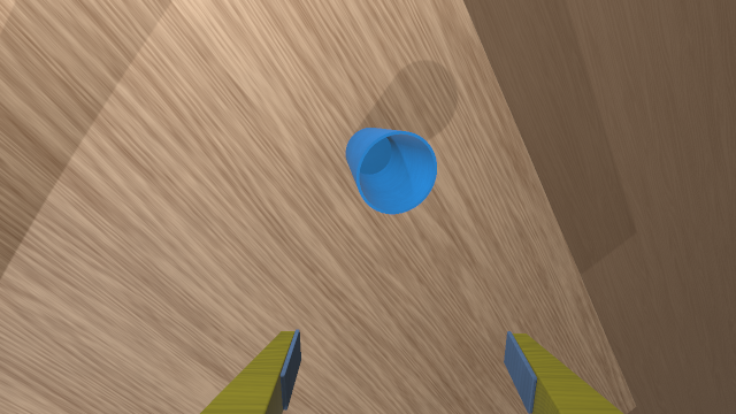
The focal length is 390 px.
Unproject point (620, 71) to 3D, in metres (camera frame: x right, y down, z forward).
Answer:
(0.857, -0.459, 1.338)

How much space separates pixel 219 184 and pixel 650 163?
1.670 metres

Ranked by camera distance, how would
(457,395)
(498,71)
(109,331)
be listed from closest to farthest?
(109,331)
(457,395)
(498,71)

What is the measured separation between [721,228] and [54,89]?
2.387 m

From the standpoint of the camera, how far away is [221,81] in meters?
0.407

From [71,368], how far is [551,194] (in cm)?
143.0

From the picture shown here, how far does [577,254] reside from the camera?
158.8 centimetres

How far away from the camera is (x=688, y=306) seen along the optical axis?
6.347 ft

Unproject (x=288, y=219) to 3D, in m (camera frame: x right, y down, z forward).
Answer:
(-0.097, 0.015, 0.481)

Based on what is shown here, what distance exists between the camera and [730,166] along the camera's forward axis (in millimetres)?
1665

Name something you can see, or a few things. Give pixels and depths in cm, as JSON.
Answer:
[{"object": "cup", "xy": [391, 168], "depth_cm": 47.8}]

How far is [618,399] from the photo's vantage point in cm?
83.3

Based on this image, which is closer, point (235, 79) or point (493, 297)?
point (235, 79)

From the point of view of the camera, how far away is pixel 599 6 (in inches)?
48.44

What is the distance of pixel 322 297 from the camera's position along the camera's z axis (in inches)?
21.02

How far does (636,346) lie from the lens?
1.928 metres

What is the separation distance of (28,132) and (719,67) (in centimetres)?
200.0

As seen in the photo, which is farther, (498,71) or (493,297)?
(498,71)
